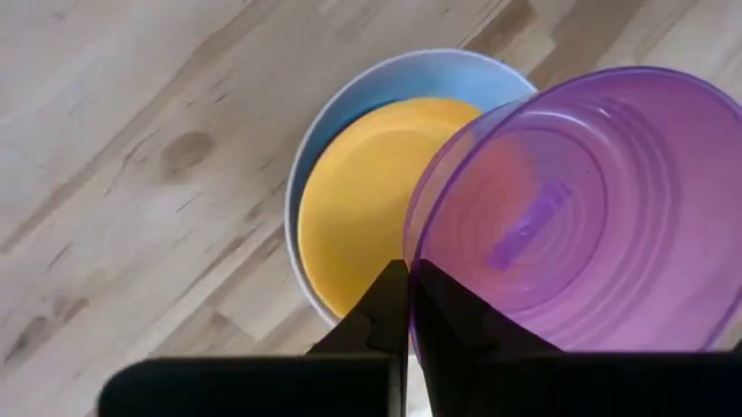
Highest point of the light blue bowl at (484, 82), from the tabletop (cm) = 6
